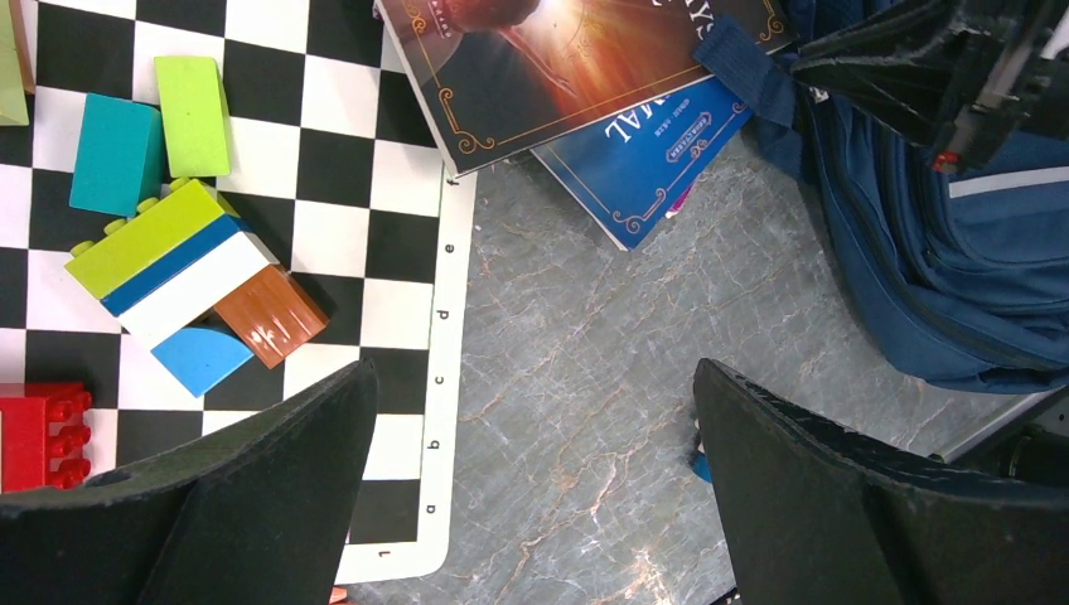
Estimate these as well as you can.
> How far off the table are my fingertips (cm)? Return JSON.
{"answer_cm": 16.8}
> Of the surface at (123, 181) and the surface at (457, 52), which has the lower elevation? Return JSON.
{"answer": "surface at (123, 181)"}
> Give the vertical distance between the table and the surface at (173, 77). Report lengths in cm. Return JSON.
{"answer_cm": 1.7}
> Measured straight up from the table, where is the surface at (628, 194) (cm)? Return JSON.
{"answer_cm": 3.4}
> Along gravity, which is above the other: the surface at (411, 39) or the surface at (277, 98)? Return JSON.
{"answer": "surface at (411, 39)"}
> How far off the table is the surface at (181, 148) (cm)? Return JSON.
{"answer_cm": 1.7}
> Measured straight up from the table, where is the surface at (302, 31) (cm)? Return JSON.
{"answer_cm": 0.0}
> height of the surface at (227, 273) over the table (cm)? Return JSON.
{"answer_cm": 3.3}
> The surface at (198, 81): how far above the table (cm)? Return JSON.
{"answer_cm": 1.7}
